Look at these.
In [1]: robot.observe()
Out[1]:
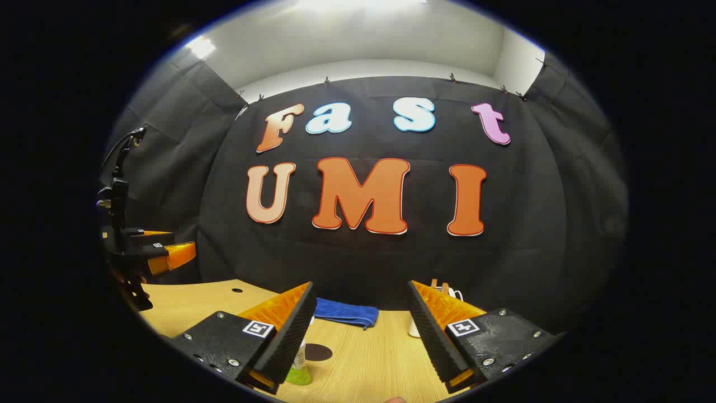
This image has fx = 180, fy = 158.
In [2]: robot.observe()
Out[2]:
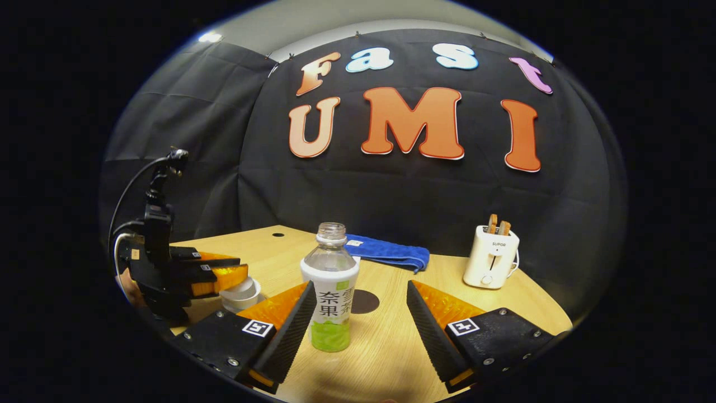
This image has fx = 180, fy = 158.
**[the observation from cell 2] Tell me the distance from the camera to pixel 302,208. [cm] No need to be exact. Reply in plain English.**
Pixel 302,208 sits about 74 centimetres away.

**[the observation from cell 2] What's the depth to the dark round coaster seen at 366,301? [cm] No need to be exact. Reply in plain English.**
Around 31 centimetres.

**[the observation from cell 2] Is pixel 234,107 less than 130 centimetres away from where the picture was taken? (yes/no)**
Yes

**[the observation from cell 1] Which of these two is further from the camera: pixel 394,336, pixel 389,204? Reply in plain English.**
I'd go with pixel 389,204.

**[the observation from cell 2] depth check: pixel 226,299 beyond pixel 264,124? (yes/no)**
No

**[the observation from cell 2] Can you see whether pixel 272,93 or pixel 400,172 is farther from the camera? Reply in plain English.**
It's pixel 272,93.

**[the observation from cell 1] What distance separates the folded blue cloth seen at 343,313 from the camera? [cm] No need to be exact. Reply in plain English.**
It's roughly 51 centimetres from the lens.

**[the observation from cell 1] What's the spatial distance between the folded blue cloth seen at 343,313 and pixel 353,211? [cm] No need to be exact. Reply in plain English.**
I'd say 41 centimetres.

